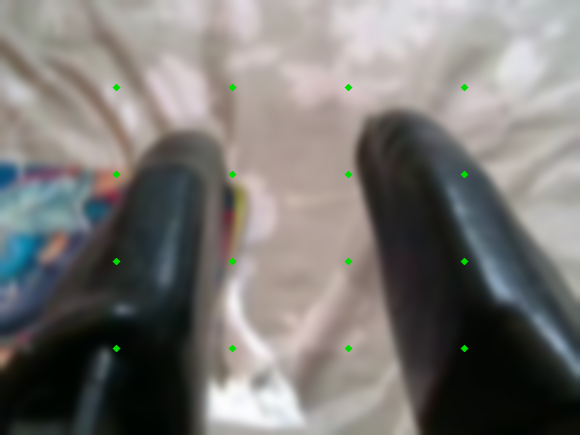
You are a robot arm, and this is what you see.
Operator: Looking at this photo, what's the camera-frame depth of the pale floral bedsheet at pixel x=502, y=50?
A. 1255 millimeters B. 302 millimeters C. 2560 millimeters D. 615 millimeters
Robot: B.
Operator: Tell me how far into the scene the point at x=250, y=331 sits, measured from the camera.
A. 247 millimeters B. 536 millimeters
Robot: A.
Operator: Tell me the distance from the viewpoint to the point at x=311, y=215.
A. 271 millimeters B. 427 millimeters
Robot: A.
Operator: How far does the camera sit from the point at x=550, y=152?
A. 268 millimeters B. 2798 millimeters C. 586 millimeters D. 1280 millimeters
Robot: A.
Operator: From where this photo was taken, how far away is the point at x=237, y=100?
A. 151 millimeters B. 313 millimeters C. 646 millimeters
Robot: B.
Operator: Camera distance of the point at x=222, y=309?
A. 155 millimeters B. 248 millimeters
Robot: B.
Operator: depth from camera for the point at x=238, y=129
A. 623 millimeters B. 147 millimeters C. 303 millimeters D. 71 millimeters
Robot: C.
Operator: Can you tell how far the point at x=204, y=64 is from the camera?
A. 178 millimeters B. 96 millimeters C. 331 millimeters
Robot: C.
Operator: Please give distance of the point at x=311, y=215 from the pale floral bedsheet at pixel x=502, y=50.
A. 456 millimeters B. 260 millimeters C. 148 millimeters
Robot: C.
